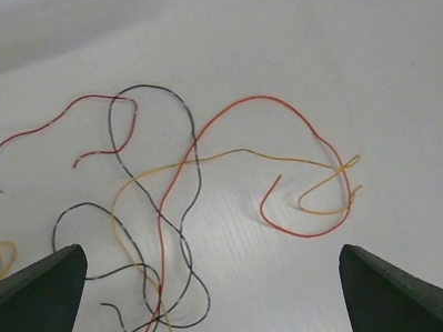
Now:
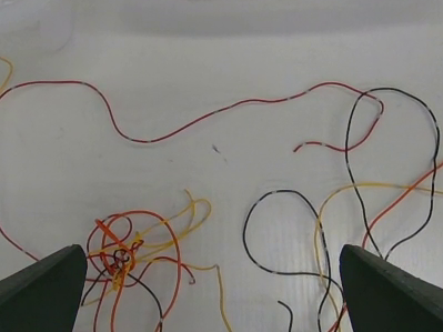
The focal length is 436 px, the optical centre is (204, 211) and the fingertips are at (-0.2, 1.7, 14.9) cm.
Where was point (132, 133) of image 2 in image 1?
out of view
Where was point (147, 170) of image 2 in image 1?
out of view
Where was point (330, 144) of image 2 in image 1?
[103, 150]
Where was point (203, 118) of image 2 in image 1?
out of view
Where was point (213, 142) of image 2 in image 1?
out of view
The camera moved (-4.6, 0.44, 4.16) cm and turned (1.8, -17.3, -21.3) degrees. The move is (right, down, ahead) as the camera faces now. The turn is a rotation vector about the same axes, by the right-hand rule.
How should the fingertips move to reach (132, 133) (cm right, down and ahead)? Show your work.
Match in image 1: out of view, so can't triangulate
Depth ≈ 32.0 cm
Right of the camera = (x - centre x) * depth / focal length = (132 - 204) * 32.0 / 436 = -5.3 cm
Down from the camera = (y - centre y) * depth / focal length = (133 - 211) * 32.0 / 436 = -5.7 cm
Offset = (right, down, depth) - fingertips = (-5.3, -5.7, 32.0) - (-0.2, 1.7, 14.9) = (-5.1, -7.4, 17.1) cm
Would closing now pinch that exact spot? no
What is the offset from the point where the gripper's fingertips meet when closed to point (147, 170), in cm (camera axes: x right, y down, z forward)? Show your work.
Match in image 1: out of view, so can't triangulate
Depth ≈ 31.6 cm
Right of the camera = (x - centre x) * depth / focal length = (147 - 204) * 31.6 / 436 = -4.1 cm
Down from the camera = (y - centre y) * depth / focal length = (170 - 211) * 31.6 / 436 = -3.0 cm
Offset = (right, down, depth) - fingertips = (-4.1, -3.0, 31.6) - (-0.2, 1.7, 14.9) = (-3.9, -4.7, 16.7) cm
Would closing now pinch that exact spot? no
